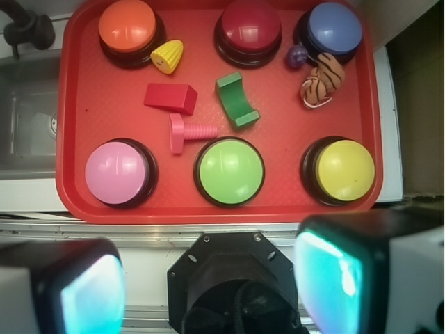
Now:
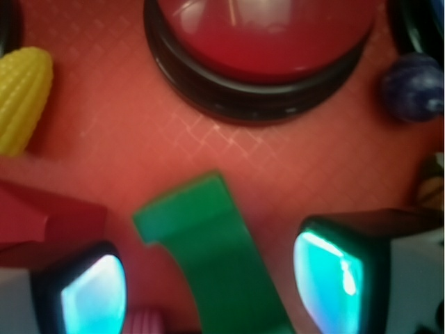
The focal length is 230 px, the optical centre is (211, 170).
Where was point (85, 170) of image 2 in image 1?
[191, 81]
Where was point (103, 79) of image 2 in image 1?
[197, 53]
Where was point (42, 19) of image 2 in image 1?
[174, 31]
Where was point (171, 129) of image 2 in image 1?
[220, 69]
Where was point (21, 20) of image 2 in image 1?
[165, 30]
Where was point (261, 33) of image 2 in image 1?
[248, 39]
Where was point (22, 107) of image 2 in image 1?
[176, 57]
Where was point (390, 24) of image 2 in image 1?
[293, 38]
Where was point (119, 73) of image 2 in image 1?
[203, 52]
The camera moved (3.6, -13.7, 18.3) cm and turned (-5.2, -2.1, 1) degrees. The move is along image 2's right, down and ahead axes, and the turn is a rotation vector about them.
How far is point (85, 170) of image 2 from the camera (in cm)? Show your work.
Match in image 1: (191, 81)
Lens distortion: small
Corrected for the turn = (191, 81) rotated by (5.2, 2.1, -1) degrees = (197, 57)
Shift in y = 57 − 170 = -113 px
Pixels from centre = 57 − 170 = -113 px
Depth = (focal length × move down − pixels from centre × move ahead) / shift = (230 × (-13.7) − (-113) × 18.3) / (-113) = (-3151 − (-2067.9)) / (-113) = -1083.1 / (-113) = 9.6 cm
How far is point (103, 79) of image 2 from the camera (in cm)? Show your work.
Match in image 1: (197, 53)
Lens distortion: small
Corrected for the turn = (197, 53) rotated by (5.2, 2.1, -1) degrees = (203, 26)
Shift in x = 203 − 103 = 100 px
Pixels from centre = 203 − 211 = -8 px
Depth = (focal length × move right − pixels from centre × move ahead) / shift = (230 × 3.6 − (-8) × 18.3) / 100 = (828 − (-146.4)) / 100 = 974.4 / 100 = 9.7 cm
